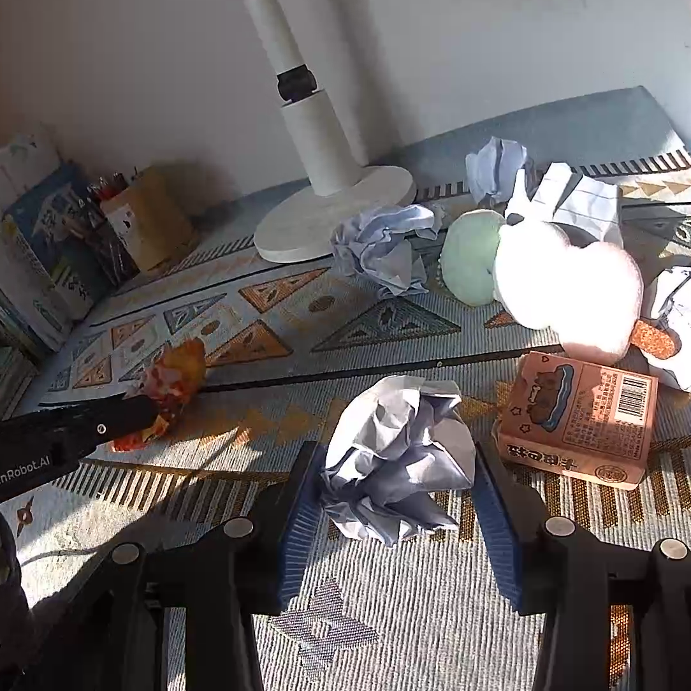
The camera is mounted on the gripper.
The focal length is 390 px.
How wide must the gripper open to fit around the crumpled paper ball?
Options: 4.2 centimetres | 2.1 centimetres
4.2 centimetres
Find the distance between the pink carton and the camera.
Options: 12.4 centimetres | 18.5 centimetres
12.4 centimetres
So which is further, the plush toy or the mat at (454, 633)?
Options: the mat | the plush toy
the plush toy
